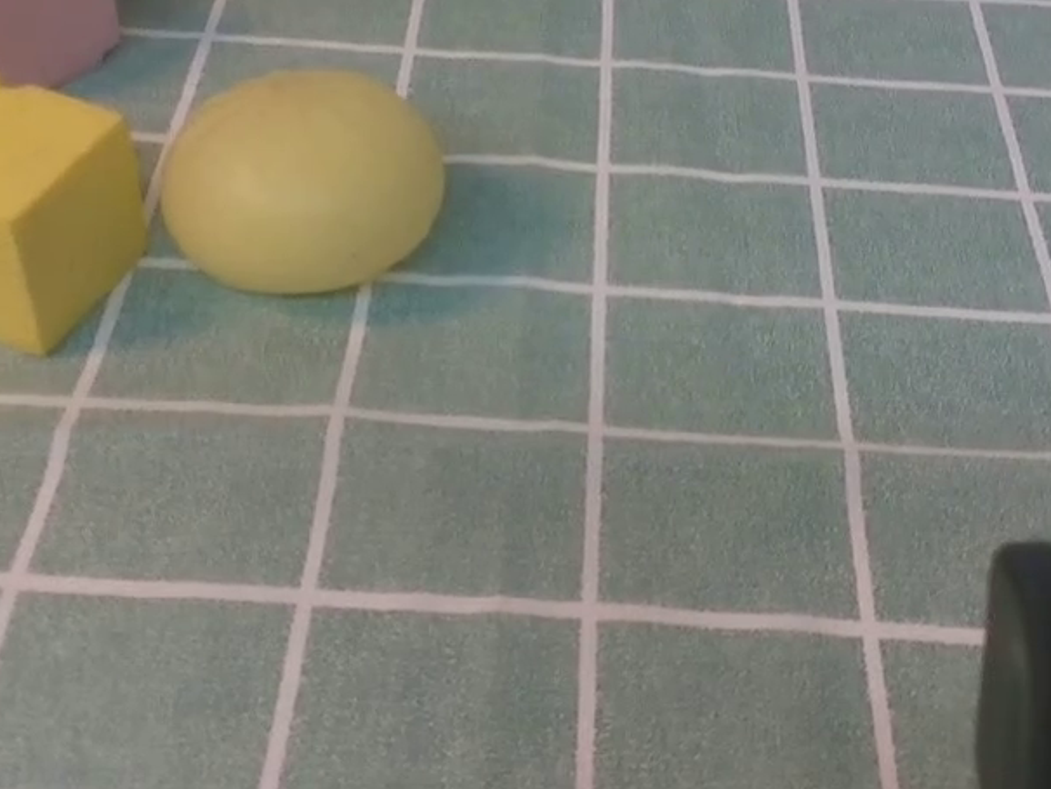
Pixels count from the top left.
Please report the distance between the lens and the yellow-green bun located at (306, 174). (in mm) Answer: ~301 millimetres
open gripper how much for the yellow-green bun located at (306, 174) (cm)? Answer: ~5.6 centimetres
